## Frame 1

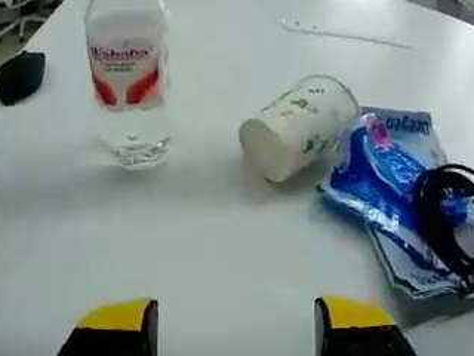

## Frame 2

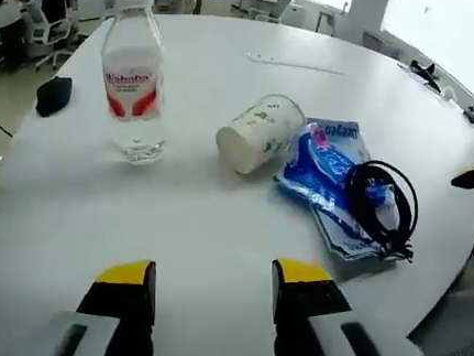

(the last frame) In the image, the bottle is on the left.
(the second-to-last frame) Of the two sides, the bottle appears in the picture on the left.
